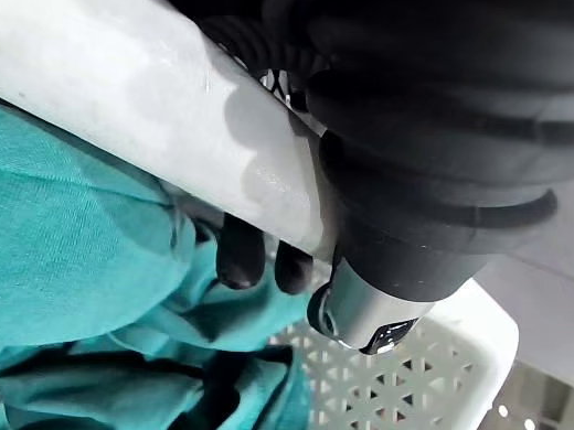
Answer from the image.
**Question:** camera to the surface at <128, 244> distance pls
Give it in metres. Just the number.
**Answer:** 0.091

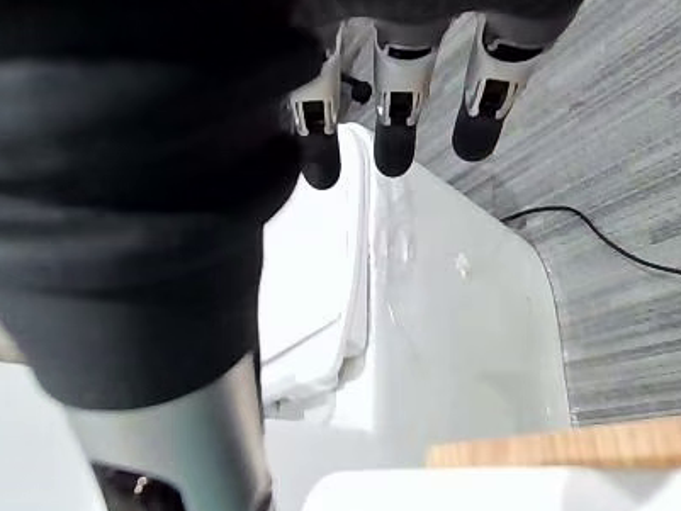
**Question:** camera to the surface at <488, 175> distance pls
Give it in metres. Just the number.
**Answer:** 1.005

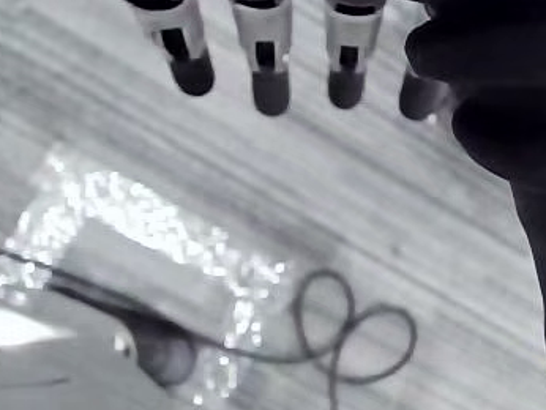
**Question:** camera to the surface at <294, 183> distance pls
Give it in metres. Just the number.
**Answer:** 0.607

